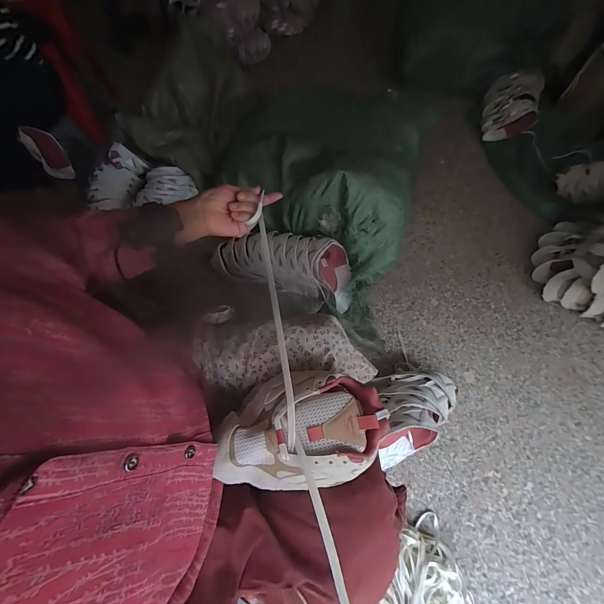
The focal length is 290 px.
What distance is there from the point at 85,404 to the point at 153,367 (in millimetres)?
81

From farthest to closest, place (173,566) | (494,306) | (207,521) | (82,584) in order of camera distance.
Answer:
(494,306) > (207,521) > (173,566) > (82,584)

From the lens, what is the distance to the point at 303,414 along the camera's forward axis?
0.349 metres

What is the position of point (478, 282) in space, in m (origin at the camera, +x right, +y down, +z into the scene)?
(0.620, -0.069, 1.020)

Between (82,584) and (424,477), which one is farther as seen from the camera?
(424,477)

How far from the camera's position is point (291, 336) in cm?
45.3

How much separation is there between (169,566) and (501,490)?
0.819 metres

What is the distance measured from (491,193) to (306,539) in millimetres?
1488

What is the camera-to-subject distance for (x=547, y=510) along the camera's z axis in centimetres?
71.6

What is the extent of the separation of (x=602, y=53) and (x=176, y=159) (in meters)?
1.830

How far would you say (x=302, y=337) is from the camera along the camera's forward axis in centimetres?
45.2

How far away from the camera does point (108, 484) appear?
219 millimetres

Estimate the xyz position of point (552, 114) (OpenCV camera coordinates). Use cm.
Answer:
(124.5, -93.2, 144.8)

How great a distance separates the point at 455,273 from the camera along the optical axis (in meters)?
1.038

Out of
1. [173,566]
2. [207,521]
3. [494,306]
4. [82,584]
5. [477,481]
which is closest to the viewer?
[82,584]

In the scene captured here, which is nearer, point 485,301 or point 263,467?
point 263,467

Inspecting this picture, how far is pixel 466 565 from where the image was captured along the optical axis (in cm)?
66.6

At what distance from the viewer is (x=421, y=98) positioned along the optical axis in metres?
1.108

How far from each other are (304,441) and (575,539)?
2.745ft

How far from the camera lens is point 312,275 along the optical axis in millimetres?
896

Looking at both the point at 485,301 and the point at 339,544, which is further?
the point at 485,301

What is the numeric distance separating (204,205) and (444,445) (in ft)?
2.690

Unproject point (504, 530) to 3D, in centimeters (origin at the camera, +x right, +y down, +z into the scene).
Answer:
(48.4, 54.7, 69.7)
